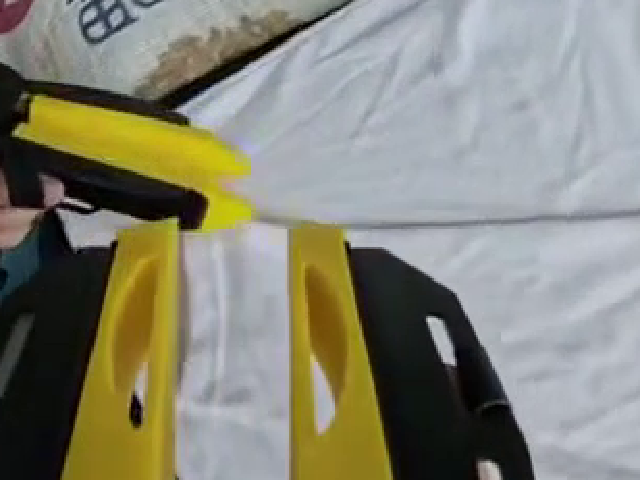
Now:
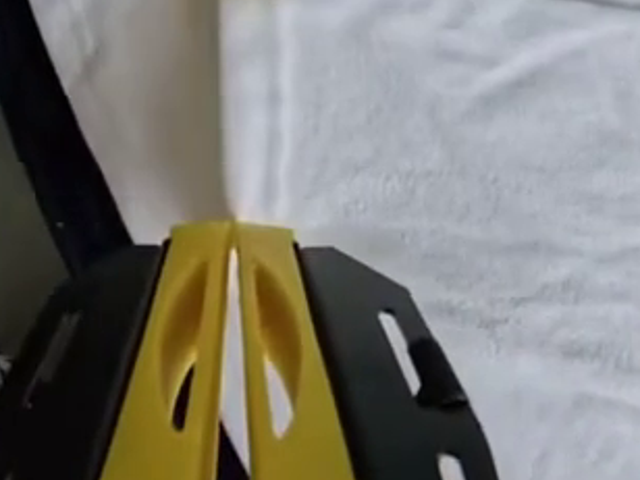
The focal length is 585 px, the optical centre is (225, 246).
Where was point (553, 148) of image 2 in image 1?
hidden
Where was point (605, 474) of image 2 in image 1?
out of view
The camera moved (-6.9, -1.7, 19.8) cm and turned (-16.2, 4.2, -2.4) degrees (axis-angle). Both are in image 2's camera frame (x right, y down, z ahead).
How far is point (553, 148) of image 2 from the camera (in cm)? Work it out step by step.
Same point in image 1: hidden, so can't triangulate
Depth by eye ≈ 24.6 cm
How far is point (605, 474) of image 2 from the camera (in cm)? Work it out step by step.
Same point in image 1: out of view, so can't triangulate
Depth by eye ≈ 23.8 cm
